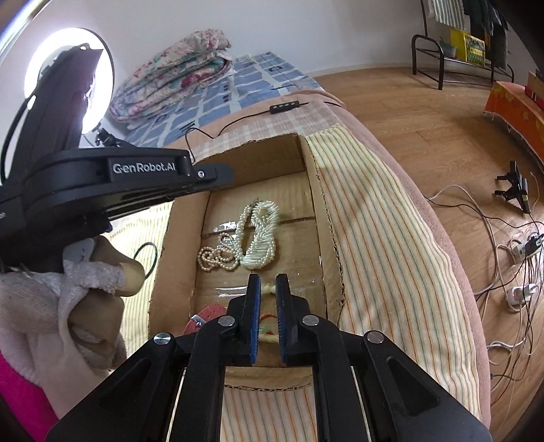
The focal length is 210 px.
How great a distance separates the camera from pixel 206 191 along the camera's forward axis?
31.0 cm

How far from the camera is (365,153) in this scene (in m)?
0.266

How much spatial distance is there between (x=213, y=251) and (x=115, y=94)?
3.843 feet

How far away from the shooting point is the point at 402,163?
2.124 feet

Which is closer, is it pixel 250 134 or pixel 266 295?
pixel 266 295

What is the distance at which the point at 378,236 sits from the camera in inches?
8.06

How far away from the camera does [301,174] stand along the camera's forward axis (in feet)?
0.916

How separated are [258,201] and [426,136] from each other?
90.3cm

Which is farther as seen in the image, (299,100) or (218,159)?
(299,100)

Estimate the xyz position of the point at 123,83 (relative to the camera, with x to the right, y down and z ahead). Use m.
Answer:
(-0.773, -0.764, 0.724)

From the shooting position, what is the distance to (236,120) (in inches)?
18.20

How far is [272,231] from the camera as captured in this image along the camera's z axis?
9.64 inches

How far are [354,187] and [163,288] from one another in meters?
0.253

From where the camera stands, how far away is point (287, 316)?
0.276 feet

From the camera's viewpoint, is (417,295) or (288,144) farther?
(288,144)

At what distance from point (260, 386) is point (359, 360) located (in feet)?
0.287

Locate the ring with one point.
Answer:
(146, 255)

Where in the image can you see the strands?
(238,238)

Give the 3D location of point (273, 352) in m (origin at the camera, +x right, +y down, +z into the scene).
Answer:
(0.005, 0.120, 0.174)

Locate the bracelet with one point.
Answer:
[267, 289]
